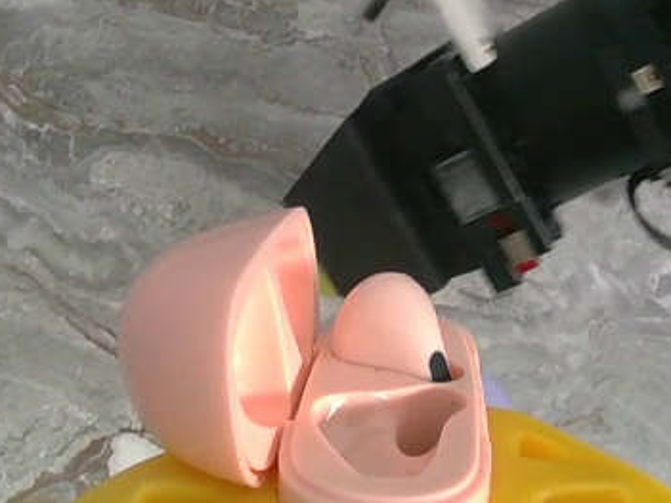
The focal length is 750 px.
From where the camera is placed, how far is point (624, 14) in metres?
0.20

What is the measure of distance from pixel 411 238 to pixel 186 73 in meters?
0.20

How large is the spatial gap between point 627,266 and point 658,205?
0.09m

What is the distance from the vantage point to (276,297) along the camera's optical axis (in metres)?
0.08

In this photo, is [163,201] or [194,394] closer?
[194,394]

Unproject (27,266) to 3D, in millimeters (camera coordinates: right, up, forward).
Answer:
(-113, -5, 282)

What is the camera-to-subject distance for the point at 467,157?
0.20 metres

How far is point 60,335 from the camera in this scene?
0.28 metres

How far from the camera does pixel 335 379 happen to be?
8.3cm

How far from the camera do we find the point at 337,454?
0.07 m

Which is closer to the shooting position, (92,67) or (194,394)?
(194,394)

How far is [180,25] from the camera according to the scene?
0.39 meters

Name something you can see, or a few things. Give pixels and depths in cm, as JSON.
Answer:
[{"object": "pink earbud", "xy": [375, 312], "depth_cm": 8.9}, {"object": "salmon-pink charging case", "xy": [390, 459], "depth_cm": 7.7}]

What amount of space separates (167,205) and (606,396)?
251 millimetres

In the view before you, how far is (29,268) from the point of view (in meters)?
0.28

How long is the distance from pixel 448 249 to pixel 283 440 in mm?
159

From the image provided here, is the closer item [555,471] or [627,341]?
[555,471]

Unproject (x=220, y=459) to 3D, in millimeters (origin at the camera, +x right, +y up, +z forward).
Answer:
(-10, -18, 69)
